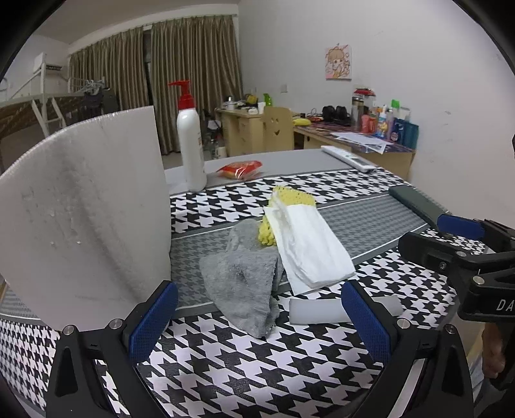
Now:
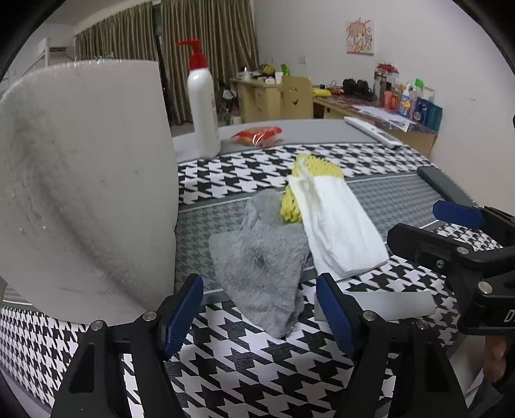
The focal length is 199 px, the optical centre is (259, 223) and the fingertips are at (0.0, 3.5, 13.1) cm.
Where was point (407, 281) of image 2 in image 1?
[374, 289]
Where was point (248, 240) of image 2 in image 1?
[231, 260]
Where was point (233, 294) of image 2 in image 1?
[221, 304]
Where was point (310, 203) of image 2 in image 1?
[282, 228]
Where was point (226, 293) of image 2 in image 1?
[215, 304]
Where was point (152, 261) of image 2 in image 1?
[155, 277]
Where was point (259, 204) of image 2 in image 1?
[240, 232]
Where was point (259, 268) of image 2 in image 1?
[241, 281]
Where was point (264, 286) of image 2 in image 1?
[245, 297]
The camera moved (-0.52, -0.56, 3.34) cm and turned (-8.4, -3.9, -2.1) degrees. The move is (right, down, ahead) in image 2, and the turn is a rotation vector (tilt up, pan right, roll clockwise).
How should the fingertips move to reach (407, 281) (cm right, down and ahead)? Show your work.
In image 1: (374, 289)
Lens distortion: too large to triangulate
Depth by eye ≈ 13.3 cm
Right of the camera ≈ 13.0 cm
Down from the camera ≈ 5.1 cm
Offset = (right, down, depth) − fingertips = (13.0, 5.1, 13.3) − (0.0, 3.5, 13.1) = (13.0, 1.6, 0.2) cm
Between the fingers? no
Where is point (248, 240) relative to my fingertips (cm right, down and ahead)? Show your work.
In image 1: (231, 260)
Lens distortion: small
Without the rotation = (231, 260) rotated by (8.4, 3.9, 2.1) degrees = (244, 229)
Shift in y = 229 − 240 = -11 px
Pixels from centre = 229 − 223 = 6 px
Depth = (focal length × move down − pixels from centre × move ahead) ÷ shift = (199 × (-0.56) − 6 × 3.34) ÷ (-11) = (-111.44 − 20.04) ÷ (-11) = -131.48 ÷ (-11) = 12.0 cm
Right of the camera = (x − centre x) × depth ÷ focal length = (248 − 259) × 12.0 ÷ 199 = -0.7 cm
Down from the camera = (y − centre y) × depth ÷ focal length = (240 − 223) × 12.0 ÷ 199 = 1.0 cm
Offset = (right, down, depth) − fingertips = (-0.7, 1.0, 12.0) − (0.0, 3.5, 13.1) = (-0.7, -2.5, -1.1) cm
Between the fingers? no
